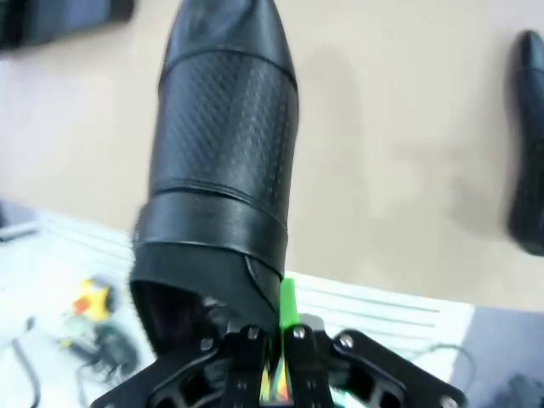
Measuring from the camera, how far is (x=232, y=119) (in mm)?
122

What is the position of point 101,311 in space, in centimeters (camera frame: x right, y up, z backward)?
(-39.1, -23.4, -61.2)

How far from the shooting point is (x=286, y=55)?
0.457ft

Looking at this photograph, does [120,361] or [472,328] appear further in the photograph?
[472,328]

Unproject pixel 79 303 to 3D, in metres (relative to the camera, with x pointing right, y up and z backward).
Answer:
(-0.432, -0.209, -0.580)

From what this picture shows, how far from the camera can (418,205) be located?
0.330 meters

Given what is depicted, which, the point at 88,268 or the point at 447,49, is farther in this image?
the point at 88,268

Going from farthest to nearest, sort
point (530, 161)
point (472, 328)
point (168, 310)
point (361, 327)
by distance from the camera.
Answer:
point (472, 328)
point (361, 327)
point (530, 161)
point (168, 310)

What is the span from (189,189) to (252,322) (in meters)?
0.055

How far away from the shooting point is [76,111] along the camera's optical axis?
0.434 m

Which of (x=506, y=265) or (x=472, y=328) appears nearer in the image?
(x=506, y=265)

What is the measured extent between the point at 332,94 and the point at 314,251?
18.7 centimetres

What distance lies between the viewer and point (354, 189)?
1.138 ft

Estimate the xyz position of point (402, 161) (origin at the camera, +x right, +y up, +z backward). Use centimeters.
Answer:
(14.9, 5.5, -32.7)

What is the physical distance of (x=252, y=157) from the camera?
123 mm

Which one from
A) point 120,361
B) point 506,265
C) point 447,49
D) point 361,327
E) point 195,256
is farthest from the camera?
point 120,361

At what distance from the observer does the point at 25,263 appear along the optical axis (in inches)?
31.79

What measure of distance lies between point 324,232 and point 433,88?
216mm

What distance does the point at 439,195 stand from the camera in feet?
1.055

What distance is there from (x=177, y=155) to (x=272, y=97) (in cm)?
4.9

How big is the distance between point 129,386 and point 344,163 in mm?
316

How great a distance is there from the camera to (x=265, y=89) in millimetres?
129

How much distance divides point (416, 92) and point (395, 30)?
0.080m
